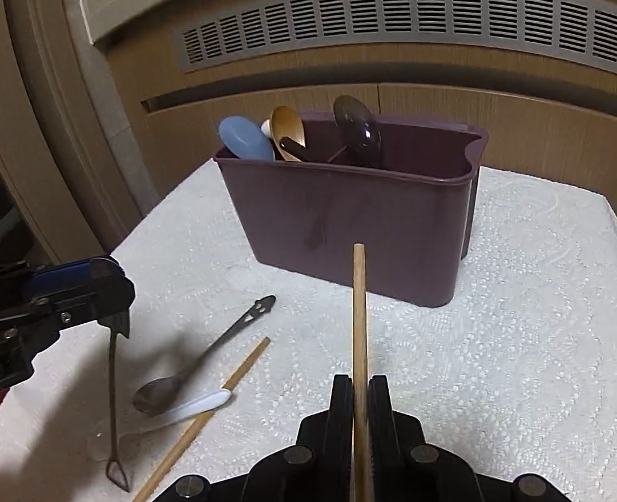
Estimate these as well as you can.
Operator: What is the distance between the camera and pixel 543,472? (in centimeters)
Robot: Maybe 12.9 centimeters.
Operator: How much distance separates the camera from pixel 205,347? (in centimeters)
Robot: Approximately 25.3 centimeters.
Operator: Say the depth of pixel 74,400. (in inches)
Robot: About 9.3 inches from the camera.
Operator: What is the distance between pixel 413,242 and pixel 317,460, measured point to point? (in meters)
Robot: I get 0.157 meters.
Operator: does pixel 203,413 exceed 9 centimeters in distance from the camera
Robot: Yes.
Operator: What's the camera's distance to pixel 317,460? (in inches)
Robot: 2.9 inches from the camera.
